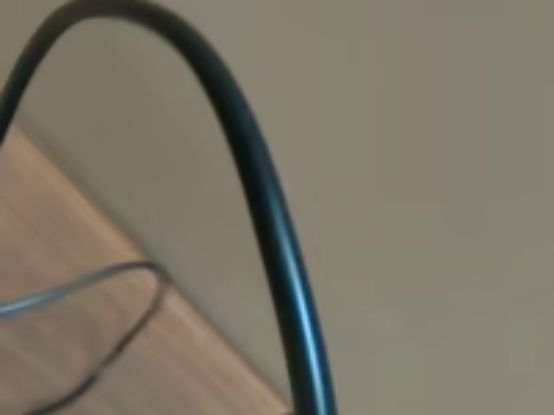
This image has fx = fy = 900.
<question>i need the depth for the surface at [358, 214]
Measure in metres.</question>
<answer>0.436 m</answer>
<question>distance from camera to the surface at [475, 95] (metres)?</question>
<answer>0.361 m</answer>
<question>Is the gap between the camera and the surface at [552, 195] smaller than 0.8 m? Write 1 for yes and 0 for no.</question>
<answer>1</answer>
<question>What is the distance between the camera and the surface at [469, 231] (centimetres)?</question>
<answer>41.9 cm</answer>
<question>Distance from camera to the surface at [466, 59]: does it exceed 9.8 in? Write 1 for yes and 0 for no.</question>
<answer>1</answer>
